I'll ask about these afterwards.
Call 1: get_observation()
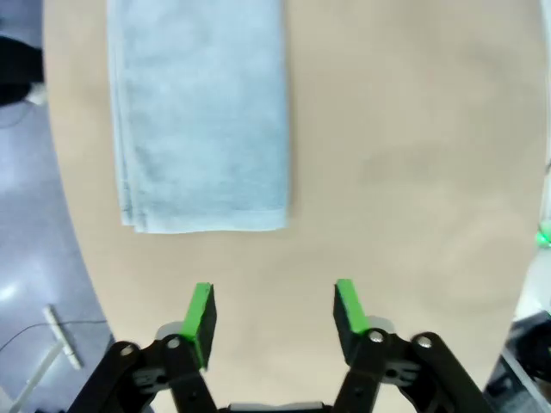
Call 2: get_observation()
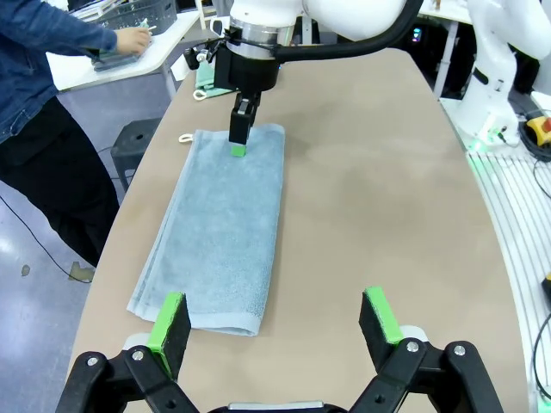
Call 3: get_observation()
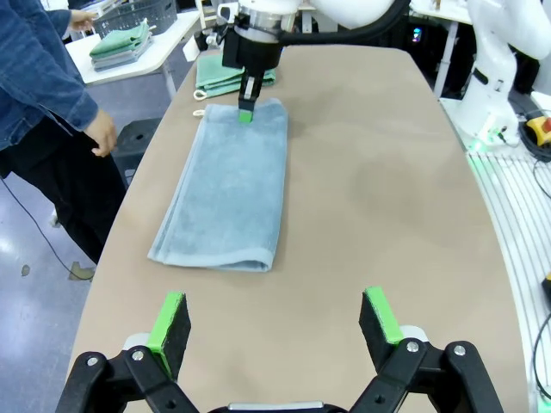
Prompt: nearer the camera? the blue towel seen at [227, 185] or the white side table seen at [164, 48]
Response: The blue towel is nearer the lens.

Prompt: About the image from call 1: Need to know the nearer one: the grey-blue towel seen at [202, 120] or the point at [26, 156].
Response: The grey-blue towel seen at [202, 120] is closer.

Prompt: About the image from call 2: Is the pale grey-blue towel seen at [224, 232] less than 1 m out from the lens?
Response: Yes.

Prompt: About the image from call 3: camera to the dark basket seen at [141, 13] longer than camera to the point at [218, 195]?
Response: Yes.

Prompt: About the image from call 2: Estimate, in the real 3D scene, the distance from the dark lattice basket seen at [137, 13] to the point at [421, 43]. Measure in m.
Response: 2.359 m

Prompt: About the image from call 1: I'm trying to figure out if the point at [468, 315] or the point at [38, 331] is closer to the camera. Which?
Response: The nearer one is the point at [468, 315].

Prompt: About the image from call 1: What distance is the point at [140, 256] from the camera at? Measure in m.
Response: I'd estimate 0.331 m.

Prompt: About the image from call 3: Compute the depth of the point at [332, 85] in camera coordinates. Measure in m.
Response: It's 0.645 m away.

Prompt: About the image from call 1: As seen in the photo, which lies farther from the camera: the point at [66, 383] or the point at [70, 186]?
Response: Looks like the point at [66, 383].

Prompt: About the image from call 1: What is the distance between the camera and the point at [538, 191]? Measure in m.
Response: Looks like 0.299 m.

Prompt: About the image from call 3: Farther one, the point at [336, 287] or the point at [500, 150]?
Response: The point at [500, 150] lies farther out.

